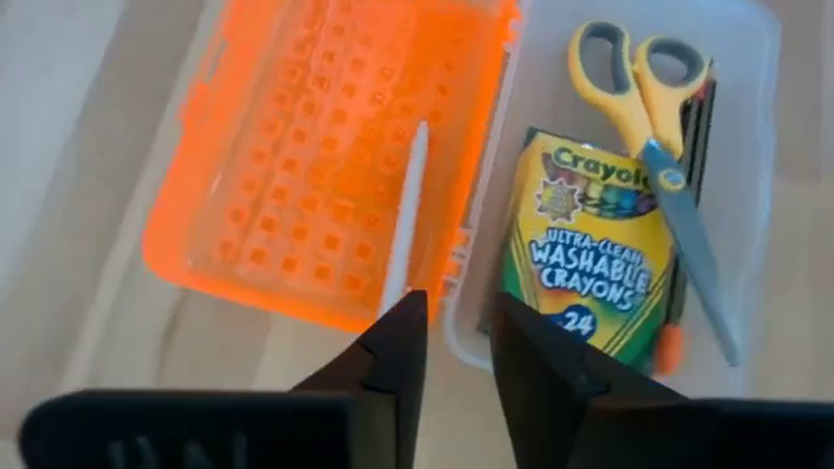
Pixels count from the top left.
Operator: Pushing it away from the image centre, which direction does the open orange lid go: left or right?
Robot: left
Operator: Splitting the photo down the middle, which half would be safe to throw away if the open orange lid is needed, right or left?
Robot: right
